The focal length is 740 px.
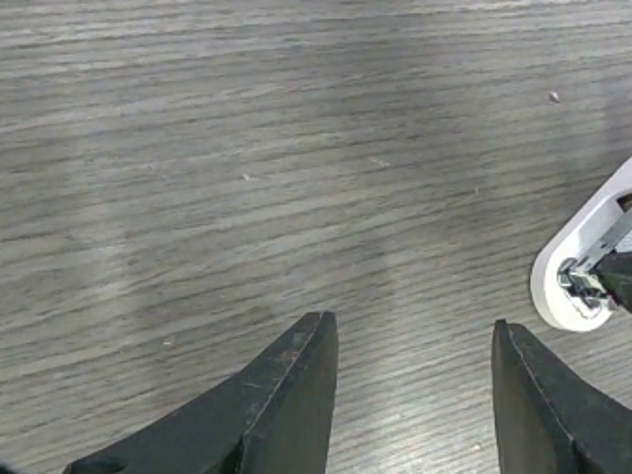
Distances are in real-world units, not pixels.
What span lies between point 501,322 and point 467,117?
0.08 meters

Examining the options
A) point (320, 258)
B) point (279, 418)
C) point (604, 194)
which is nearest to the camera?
point (279, 418)

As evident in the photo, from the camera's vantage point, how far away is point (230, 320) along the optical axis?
0.587 feet

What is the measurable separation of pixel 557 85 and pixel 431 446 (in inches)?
4.37

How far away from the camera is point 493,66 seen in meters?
0.21

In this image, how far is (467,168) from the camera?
0.661 ft

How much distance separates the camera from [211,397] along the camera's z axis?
0.10 m

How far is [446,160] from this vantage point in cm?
20.0

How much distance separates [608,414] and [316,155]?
0.11 m

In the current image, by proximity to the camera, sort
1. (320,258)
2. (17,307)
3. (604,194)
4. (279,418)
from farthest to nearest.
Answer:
(604,194), (320,258), (17,307), (279,418)

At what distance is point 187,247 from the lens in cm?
17.7

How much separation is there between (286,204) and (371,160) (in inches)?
1.01

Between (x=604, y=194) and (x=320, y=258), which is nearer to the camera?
(x=320, y=258)

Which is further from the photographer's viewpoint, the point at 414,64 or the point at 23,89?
the point at 414,64

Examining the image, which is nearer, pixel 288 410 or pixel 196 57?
pixel 288 410

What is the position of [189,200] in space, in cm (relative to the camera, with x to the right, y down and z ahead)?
(-2.9, -0.8, 17.7)

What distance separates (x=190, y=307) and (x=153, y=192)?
28 mm

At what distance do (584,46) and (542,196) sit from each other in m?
0.05

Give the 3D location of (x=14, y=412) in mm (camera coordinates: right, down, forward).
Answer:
(-63, 37, 163)

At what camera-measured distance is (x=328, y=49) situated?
19.0cm

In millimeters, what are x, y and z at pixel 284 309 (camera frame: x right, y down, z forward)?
(-7, 18, 183)

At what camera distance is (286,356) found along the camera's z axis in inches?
4.66

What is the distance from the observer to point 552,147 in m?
0.21
